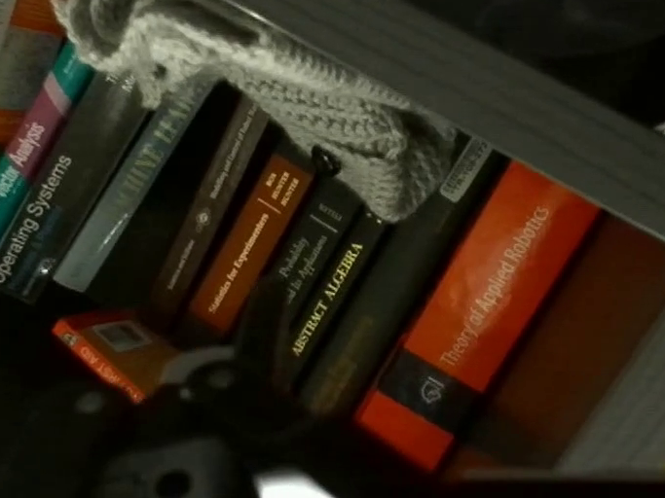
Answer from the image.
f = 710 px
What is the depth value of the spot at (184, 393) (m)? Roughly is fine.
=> 0.11
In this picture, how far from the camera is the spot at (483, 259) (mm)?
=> 361
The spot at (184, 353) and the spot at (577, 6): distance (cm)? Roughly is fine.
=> 31
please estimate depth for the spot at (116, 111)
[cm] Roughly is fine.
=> 41
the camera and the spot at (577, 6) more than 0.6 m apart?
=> No
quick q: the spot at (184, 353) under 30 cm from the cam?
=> No
